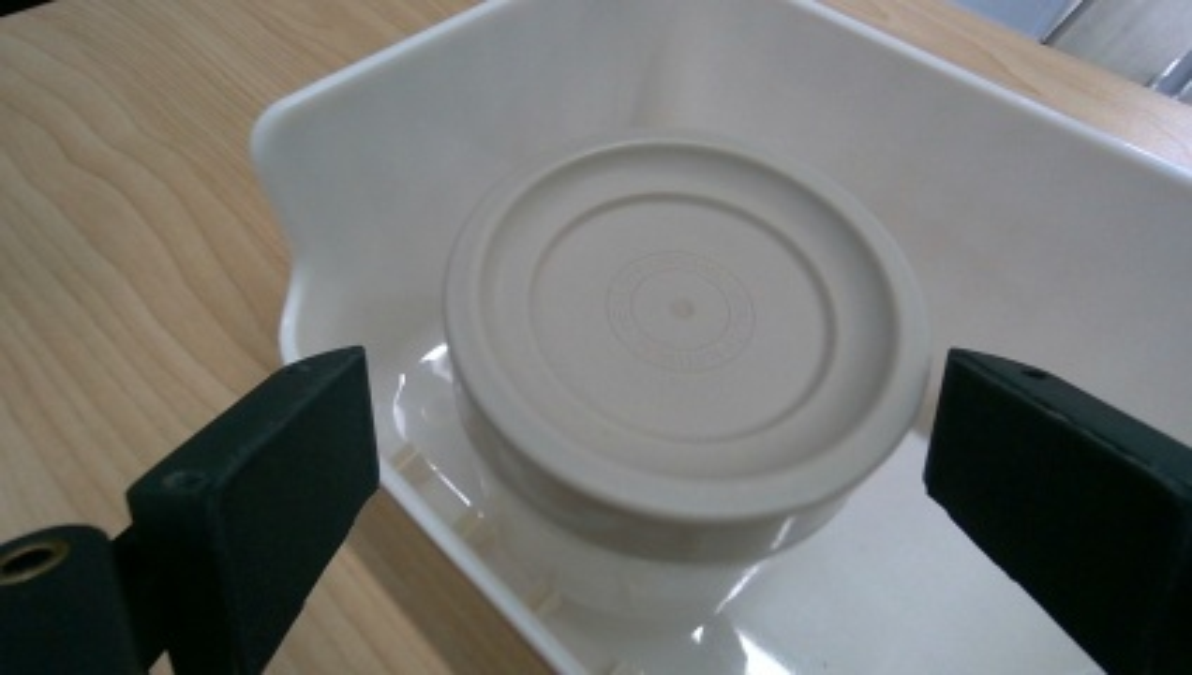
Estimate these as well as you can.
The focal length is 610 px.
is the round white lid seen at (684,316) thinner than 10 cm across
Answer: yes
